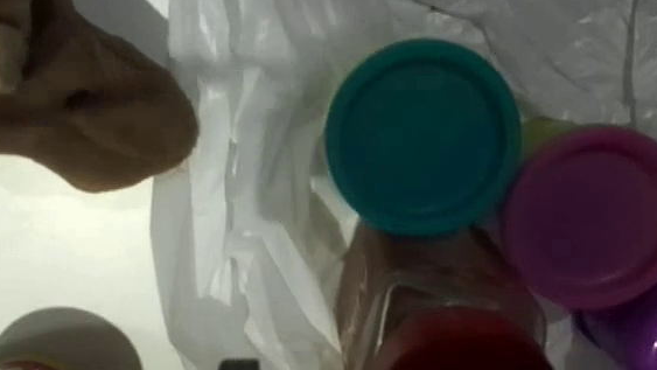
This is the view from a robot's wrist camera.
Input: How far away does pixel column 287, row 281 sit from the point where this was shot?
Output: approx. 24.9 cm
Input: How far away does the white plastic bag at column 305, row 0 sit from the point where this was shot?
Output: approx. 25.8 cm
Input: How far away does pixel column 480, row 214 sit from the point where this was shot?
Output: approx. 22.6 cm
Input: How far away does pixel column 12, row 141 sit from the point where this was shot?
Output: approx. 22.4 cm
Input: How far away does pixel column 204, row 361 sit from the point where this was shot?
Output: approx. 23.5 cm
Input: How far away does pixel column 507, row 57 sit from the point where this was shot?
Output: approx. 26.8 cm
